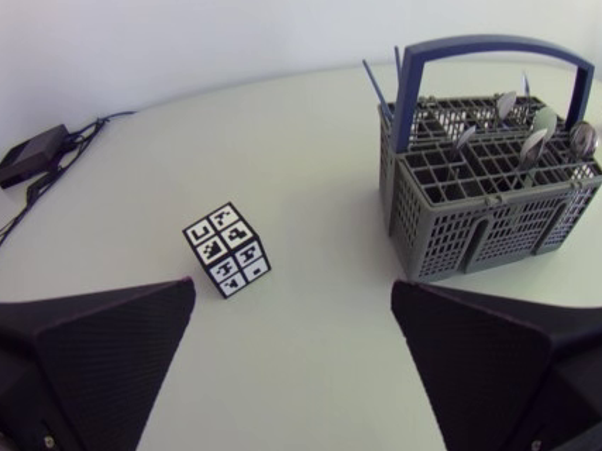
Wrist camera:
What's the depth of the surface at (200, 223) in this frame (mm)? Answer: ~313 millimetres
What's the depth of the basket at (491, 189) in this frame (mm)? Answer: ~221 millimetres
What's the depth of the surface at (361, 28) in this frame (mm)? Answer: ~571 millimetres
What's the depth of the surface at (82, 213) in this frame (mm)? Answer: ~447 millimetres
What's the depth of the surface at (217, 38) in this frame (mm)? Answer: ~559 millimetres
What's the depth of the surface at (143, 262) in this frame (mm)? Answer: ~367 millimetres
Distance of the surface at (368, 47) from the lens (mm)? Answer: ~604 millimetres
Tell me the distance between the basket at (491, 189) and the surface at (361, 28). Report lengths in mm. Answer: ~519 millimetres
